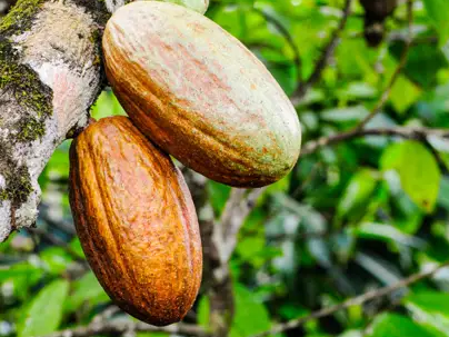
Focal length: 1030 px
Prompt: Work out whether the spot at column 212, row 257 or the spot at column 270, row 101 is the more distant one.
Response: The spot at column 212, row 257

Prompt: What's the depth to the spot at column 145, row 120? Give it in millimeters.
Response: About 776 millimeters

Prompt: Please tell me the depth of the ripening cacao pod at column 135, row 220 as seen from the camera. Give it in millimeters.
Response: About 758 millimeters

